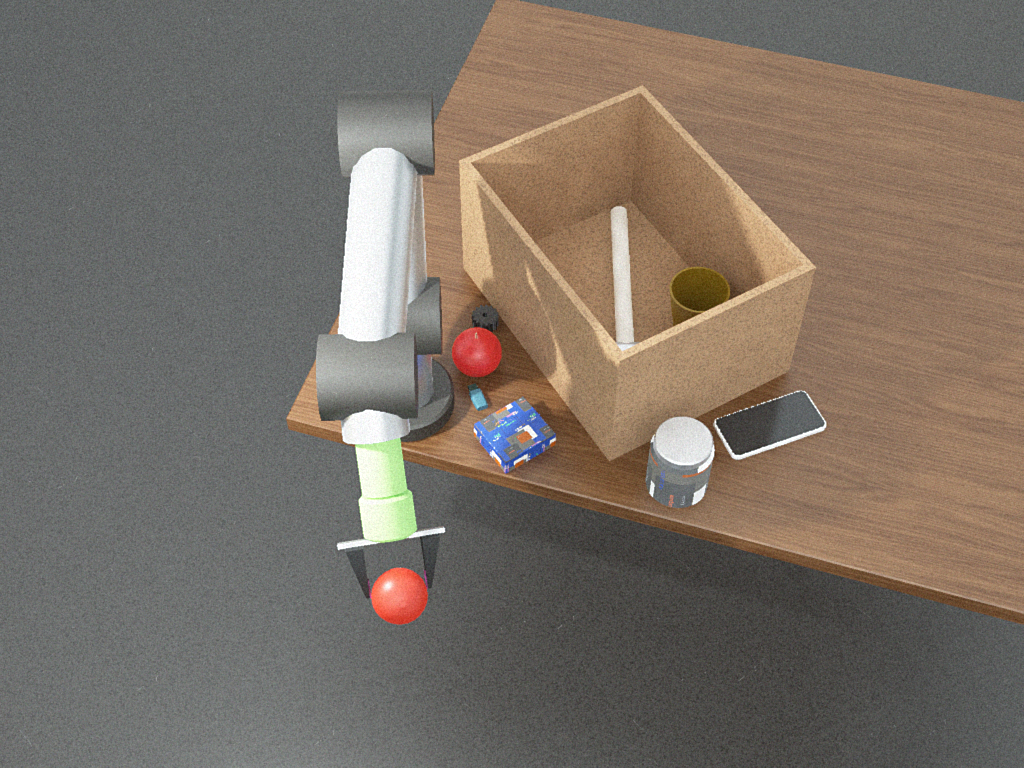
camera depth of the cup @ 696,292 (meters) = 2.03
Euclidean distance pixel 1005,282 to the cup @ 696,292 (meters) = 0.47
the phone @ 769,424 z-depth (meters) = 1.93
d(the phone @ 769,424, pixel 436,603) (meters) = 0.81
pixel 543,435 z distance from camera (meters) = 1.89
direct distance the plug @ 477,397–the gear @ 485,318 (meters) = 0.13
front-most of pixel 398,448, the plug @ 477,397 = pixel 398,448
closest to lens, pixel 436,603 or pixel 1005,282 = pixel 1005,282
